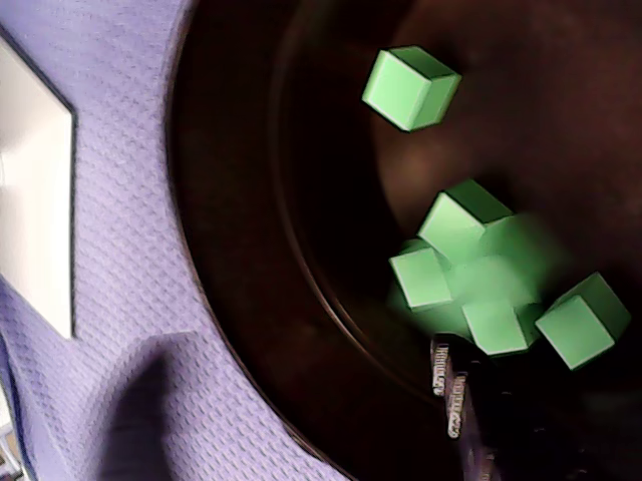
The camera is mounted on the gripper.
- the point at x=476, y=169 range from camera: 16.5 cm
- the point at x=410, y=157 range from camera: 17.6 cm
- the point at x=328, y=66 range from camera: 16.9 cm
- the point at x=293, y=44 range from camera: 16.4 cm
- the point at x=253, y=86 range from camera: 16.8 cm
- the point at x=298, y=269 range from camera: 18.9 cm
